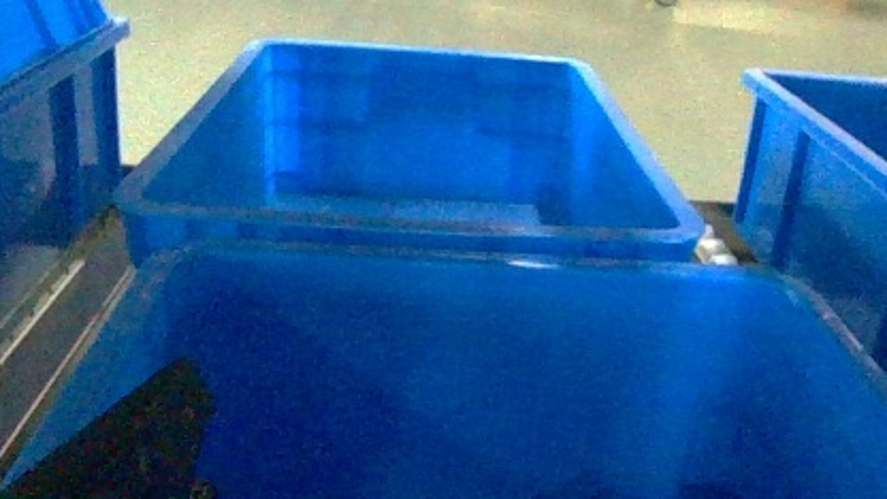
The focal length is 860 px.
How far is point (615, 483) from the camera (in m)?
0.477
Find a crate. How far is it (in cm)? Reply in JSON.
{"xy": [316, 141], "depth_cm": 86.1}
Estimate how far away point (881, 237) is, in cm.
63.2
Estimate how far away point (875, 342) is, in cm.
62.3
